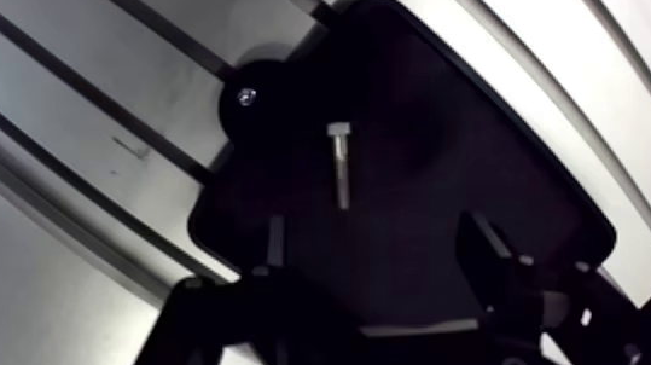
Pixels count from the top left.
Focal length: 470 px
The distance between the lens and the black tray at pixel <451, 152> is 8.7in.
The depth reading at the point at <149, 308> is 9.9in.
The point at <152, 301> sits 9.8in from the camera.
